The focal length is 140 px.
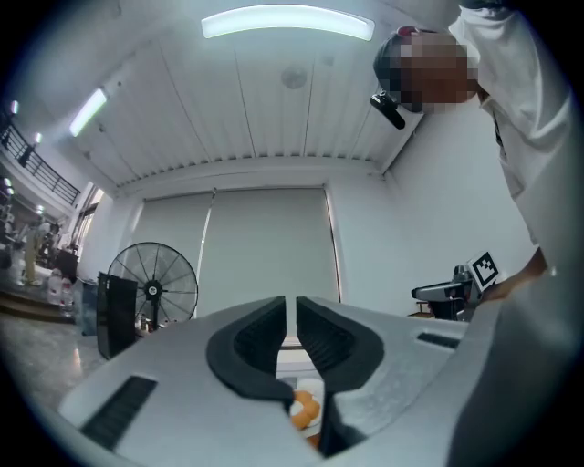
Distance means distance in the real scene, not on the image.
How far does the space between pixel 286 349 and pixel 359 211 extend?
76.17 inches

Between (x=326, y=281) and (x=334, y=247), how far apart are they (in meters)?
0.436

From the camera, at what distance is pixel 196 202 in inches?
76.25

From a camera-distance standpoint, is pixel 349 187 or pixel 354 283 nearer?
pixel 354 283

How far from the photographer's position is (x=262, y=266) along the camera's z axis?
159.2cm

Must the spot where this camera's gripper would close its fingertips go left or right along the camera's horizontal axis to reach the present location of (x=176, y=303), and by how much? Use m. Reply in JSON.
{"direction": "left", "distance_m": 0.967}

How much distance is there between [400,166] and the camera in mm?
1681

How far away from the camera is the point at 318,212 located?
74.86 inches

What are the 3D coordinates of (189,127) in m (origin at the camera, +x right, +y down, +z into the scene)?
(-1.289, -1.314, 1.261)

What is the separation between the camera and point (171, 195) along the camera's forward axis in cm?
196.9

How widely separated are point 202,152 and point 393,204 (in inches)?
117.25

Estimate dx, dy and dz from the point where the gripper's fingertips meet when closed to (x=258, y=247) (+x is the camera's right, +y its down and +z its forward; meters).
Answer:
(-0.410, 0.162, 1.572)

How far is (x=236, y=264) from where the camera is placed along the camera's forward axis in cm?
159.1

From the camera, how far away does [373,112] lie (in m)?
1.241

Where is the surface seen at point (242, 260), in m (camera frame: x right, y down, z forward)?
(-0.597, 0.369, 1.616)

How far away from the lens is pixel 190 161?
5.801 feet

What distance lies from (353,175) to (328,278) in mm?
1598

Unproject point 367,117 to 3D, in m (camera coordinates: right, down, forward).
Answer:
(0.964, -1.433, 1.312)

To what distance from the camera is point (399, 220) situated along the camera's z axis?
169.0 centimetres

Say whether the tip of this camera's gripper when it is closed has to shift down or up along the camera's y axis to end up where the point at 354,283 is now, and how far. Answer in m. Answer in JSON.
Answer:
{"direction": "down", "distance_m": 0.516}

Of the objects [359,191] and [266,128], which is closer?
[266,128]

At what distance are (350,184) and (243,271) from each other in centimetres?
190.7

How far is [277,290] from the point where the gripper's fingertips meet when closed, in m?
1.527

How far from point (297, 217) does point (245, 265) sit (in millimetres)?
920
